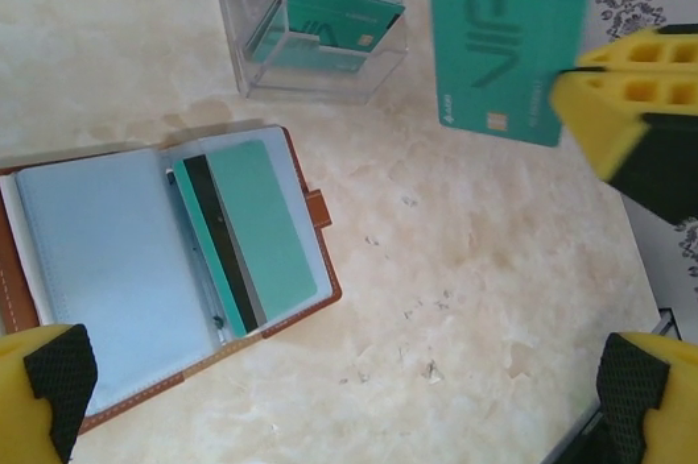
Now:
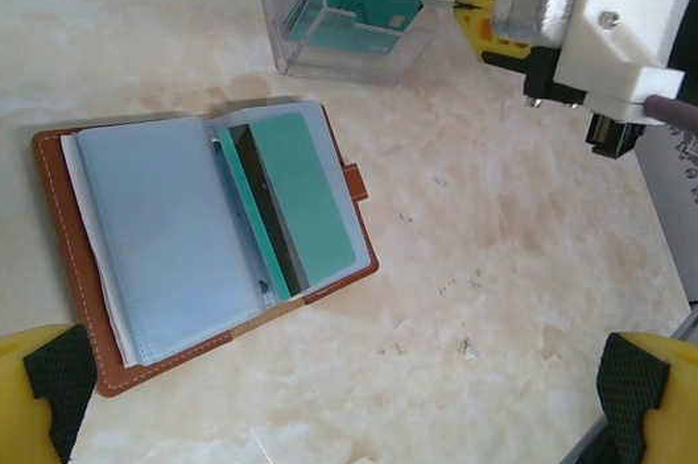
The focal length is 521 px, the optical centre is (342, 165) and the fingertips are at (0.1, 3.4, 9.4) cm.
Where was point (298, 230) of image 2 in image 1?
[256, 263]
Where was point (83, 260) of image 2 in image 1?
[22, 308]
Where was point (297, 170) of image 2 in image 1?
[256, 201]
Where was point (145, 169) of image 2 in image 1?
[92, 207]
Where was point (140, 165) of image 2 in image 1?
[86, 204]
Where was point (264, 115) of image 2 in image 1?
[222, 144]
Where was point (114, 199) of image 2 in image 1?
[56, 242]
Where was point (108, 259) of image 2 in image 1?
[49, 305]
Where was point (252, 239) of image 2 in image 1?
[206, 274]
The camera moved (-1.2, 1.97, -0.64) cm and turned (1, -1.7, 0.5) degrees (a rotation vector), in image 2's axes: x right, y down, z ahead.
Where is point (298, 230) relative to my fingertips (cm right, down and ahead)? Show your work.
Same point in image 1: (256, 263)
Lens distortion: small
Corrected for the turn = (256, 263) rotated by (-1, 1.7, -0.5) degrees = (272, 273)
Parallax in y = 273 - 230 = 43 px
Pixels from centre = 273 - 165 = 108 px
Depth = (focal length * move down - pixels from centre * move ahead) / parallax = (521 * 1.97 - 108 * (-0.64)) / 43 = (1026.37 - (-69.12)) / 43 = 1095.49 / 43 = 25.5 cm
Right of the camera = (x - centre x) * depth / focal length = (298 - 342) * 25.5 / 521 = -2.2 cm
Down from the camera = (y - centre y) * depth / focal length = (230 - 165) * 25.5 / 521 = 3.2 cm
Offset = (right, down, depth) - fingertips = (-2.2, 3.2, 25.5) - (0.1, 3.4, 9.4) = (-2.3, -0.2, 16.1) cm
Would closing now pinch that exact spot? no
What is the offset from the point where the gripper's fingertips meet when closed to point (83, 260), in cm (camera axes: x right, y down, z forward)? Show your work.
Same point in image 1: (22, 308)
Lens distortion: small
Corrected for the turn = (22, 308) rotated by (-1, 1.7, -0.5) degrees = (43, 318)
Parallax in y = 318 - 260 = 58 px
Pixels from centre = 318 - 165 = 153 px
Depth = (focal length * move down - pixels from centre * move ahead) / parallax = (521 * 1.97 - 153 * (-0.64)) / 58 = (1026.37 - (-97.92)) / 58 = 1124.29 / 58 = 19.4 cm
Right of the camera = (x - centre x) * depth / focal length = (83 - 342) * 19.4 / 521 = -9.6 cm
Down from the camera = (y - centre y) * depth / focal length = (260 - 165) * 19.4 / 521 = 3.5 cm
Offset = (right, down, depth) - fingertips = (-9.6, 3.5, 19.4) - (0.1, 3.4, 9.4) = (-9.7, 0.1, 10.0) cm
Would closing now pinch that exact spot? no
